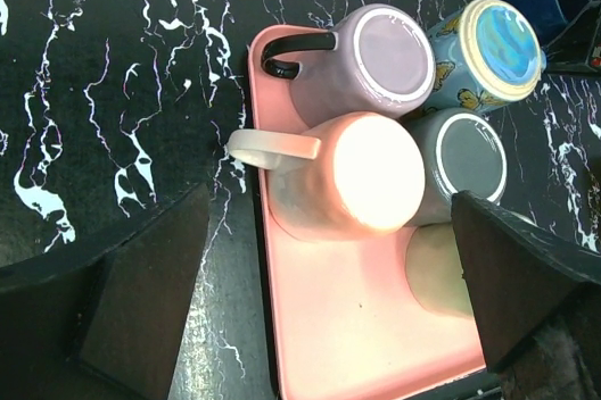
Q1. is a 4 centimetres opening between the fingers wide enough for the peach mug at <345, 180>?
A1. No

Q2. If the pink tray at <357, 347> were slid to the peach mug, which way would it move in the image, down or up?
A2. up

